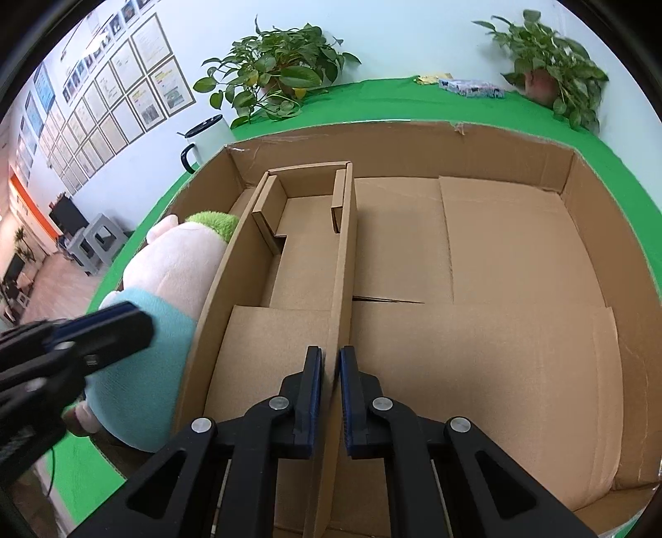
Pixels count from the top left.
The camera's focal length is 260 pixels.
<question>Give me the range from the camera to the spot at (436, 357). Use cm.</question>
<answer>15.3</answer>
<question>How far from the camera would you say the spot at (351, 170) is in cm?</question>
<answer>18.8</answer>
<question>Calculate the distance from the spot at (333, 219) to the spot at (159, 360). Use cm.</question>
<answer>14.7</answer>
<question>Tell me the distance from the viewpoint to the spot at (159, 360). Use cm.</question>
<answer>10.8</answer>
